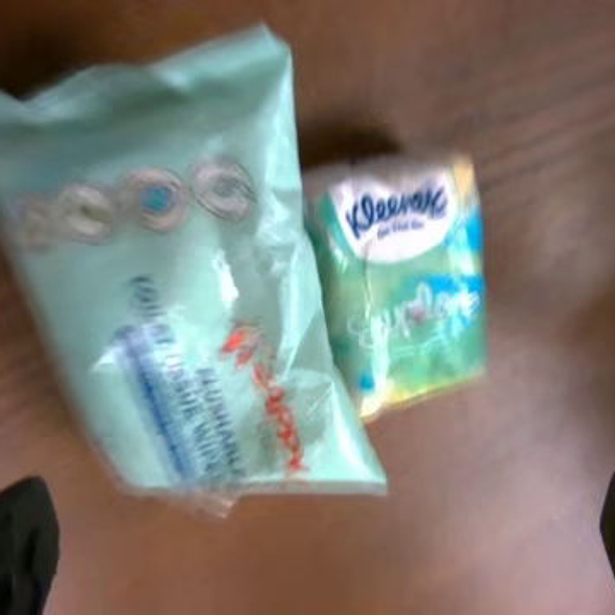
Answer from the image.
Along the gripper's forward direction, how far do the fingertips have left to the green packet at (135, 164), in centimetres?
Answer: 4.5
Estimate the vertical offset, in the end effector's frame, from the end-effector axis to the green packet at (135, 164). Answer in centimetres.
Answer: up 4.9
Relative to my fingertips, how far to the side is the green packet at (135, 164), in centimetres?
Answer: left 4.0
